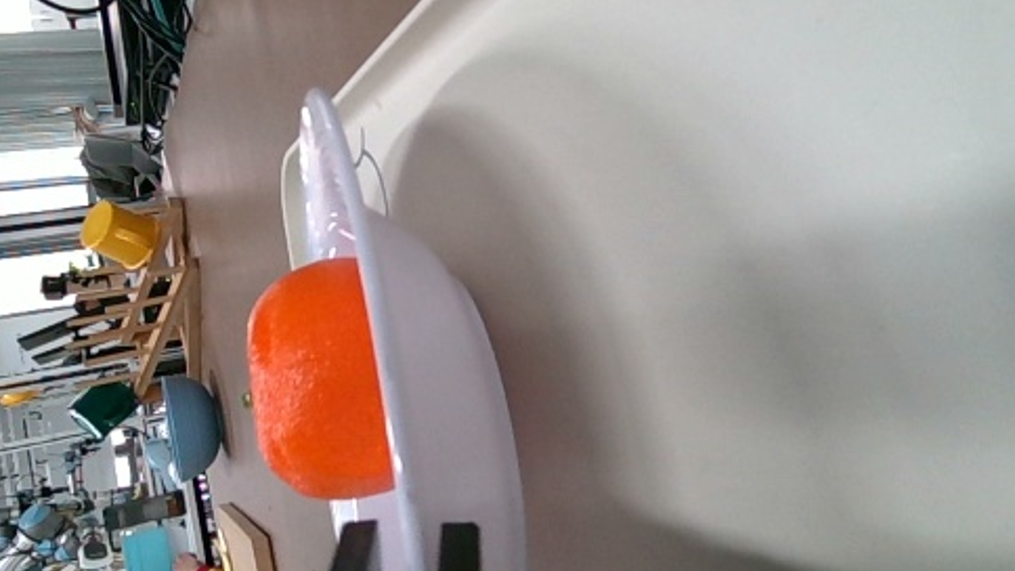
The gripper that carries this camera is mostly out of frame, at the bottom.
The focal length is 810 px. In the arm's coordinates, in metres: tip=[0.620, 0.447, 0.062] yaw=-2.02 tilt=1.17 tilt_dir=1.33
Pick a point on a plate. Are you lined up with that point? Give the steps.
Plate: at (449, 433)
Spot straight below the gripper: (516, 535)
Error right in the picture ≈ -0.007 m
Error up in the picture ≈ 0.023 m
Picture right, in the arm's axes = (cos(yaw), sin(yaw)) = (cos(-2.02), sin(-2.02)) = (-0.434, -0.901)
Picture up, in the arm's axes = (-sin(yaw), cos(yaw)) = (0.901, -0.434)
Move = error right * picture right + error up * picture up = -0.007 * (-0.434, -0.901) + 0.023 * (0.901, -0.434) = (0.024, -0.004) m
New position = tip + move = (0.620, 0.447) + (0.024, -0.004) = (0.644, 0.443) m
Distance to move = sqrt(0.024^2 + (-0.004)^2) = 0.024 m
Lined up (within 0.02 m)? 0.024 >= 0.02, so no
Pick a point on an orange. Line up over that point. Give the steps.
Orange: at (311, 345)
Spot straight below the gripper: (516, 535)
Error right in the picture ≈ -0.069 m
Error up in the picture ≈ 0.022 m
Picture right, in the arm's axes = (cos(yaw), sin(yaw)) = (cos(-2.02), sin(-2.02)) = (-0.434, -0.901)
Picture up, in the arm's axes = (-sin(yaw), cos(yaw)) = (0.901, -0.434)
Move = error right * picture right + error up * picture up = -0.069 * (-0.434, -0.901) + 0.022 * (0.901, -0.434) = (0.050, 0.053) m
New position = tip + move = (0.620, 0.447) + (0.050, 0.053) = (0.670, 0.500) m
Distance to move = sqrt(0.050^2 + 0.053^2) = 0.073 m
Lined up before the move (within 0.02 m)? 0.073 >= 0.02, so no
